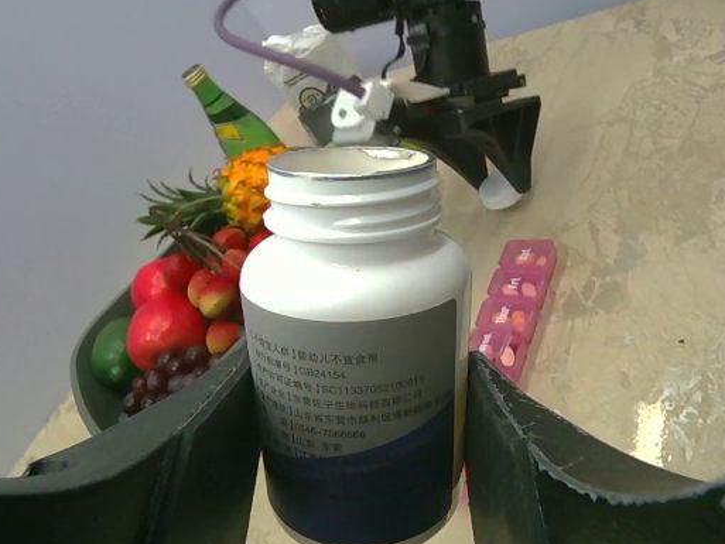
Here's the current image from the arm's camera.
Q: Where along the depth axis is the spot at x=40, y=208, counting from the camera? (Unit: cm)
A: 67.4 centimeters
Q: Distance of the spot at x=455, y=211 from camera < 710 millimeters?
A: yes
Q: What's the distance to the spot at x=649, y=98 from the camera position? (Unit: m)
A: 0.490 meters
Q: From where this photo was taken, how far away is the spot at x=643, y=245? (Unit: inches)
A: 15.3 inches
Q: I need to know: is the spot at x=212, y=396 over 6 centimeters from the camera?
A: yes
